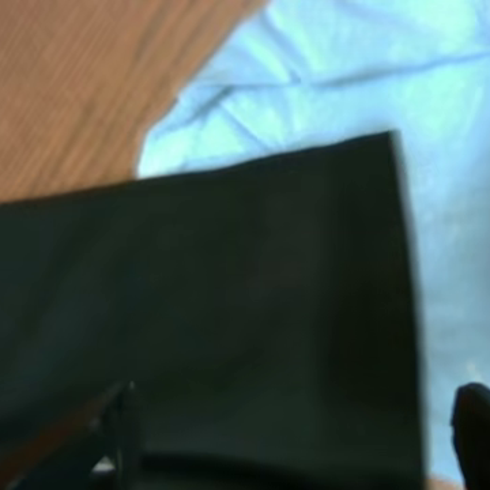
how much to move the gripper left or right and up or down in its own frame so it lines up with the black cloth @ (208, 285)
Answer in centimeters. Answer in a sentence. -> The sideways and vertical offset from the gripper's axis to the black cloth @ (208, 285) is 4.3 cm left and 3.6 cm down.
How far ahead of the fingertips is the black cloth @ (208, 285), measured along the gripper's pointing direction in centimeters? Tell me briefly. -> Still 11.4 cm.
